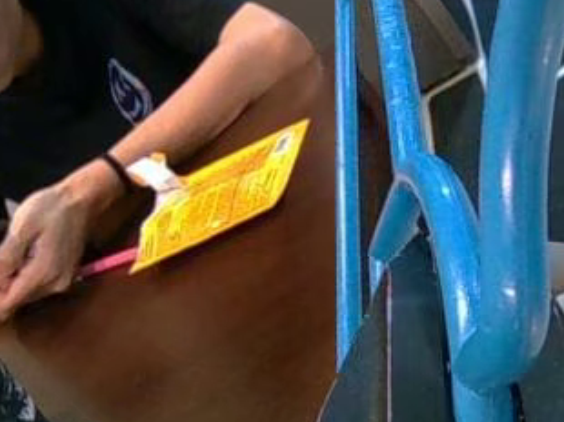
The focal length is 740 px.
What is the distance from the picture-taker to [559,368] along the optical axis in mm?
73

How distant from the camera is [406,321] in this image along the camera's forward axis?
80 mm

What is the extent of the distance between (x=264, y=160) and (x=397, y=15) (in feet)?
1.493

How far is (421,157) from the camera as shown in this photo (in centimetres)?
9.6

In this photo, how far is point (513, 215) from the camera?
0.219ft

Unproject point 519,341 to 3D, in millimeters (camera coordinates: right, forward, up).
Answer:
(21, 67, -12)

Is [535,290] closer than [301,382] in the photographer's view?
Yes

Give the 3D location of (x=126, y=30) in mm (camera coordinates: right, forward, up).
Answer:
(-173, 855, 203)

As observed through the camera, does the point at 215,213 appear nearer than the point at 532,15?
No

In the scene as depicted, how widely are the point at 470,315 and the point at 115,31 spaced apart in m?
0.838

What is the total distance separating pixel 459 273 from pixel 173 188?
0.581 meters

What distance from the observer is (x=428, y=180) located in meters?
0.088

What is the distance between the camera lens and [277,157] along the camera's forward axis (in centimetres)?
57.0

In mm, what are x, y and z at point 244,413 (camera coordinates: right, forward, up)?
(-17, 356, -93)

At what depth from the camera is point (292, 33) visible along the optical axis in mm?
752

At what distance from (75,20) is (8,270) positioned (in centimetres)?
33.2

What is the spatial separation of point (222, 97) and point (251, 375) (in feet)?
1.303

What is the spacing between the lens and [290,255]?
0.446 meters

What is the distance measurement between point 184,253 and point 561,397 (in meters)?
0.502

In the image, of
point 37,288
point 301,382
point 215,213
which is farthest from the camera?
point 37,288

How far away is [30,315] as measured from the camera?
0.699 meters

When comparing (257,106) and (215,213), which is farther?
(257,106)

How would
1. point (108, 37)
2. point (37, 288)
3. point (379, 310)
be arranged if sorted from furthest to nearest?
1. point (108, 37)
2. point (37, 288)
3. point (379, 310)
